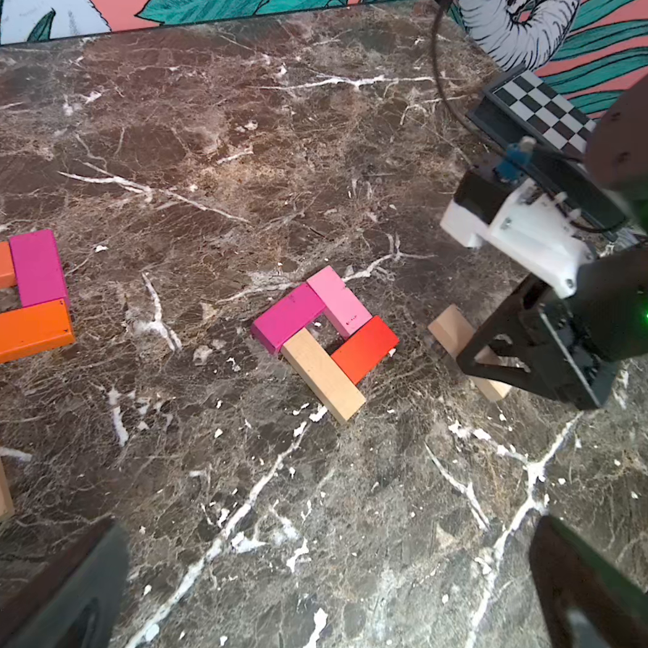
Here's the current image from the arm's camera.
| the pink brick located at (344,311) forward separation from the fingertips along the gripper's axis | 259 mm |
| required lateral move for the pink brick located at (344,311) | right |
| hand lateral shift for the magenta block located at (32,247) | 222 mm to the left |
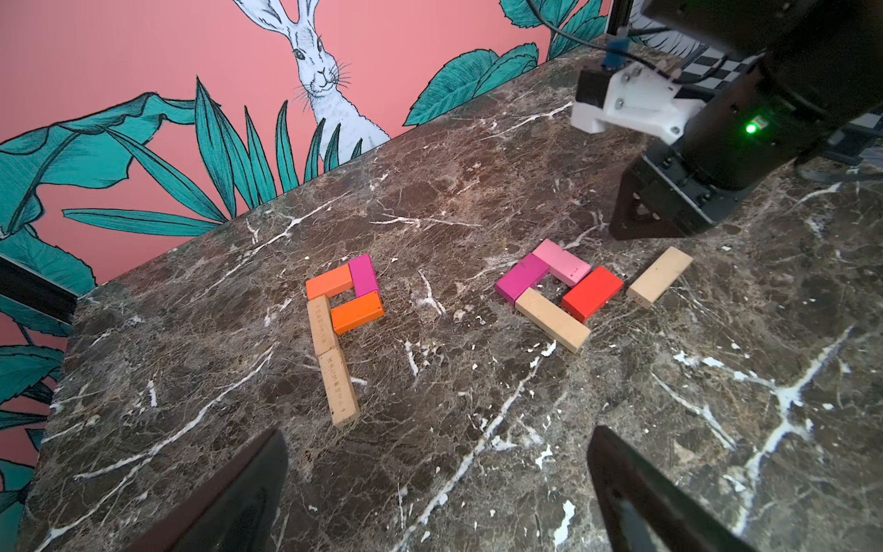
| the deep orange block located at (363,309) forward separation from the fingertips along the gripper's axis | 248 mm |
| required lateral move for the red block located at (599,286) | right |
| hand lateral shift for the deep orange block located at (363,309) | 84 mm to the left |
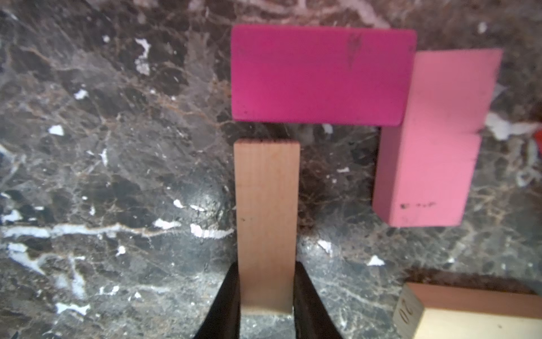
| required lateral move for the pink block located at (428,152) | right |
